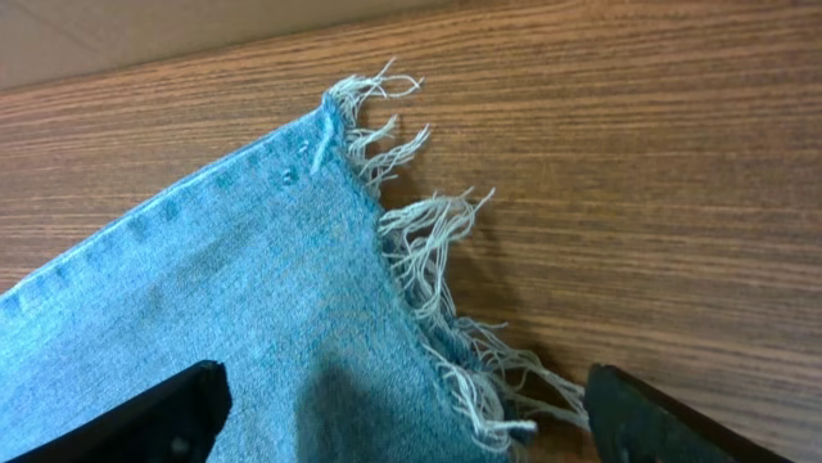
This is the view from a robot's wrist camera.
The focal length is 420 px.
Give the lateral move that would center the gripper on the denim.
left by 5.8 centimetres
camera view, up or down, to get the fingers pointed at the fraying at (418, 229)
up
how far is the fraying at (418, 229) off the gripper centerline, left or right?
right by 0.3 centimetres
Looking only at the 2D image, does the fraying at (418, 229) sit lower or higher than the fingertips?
higher
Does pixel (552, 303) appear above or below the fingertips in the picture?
above
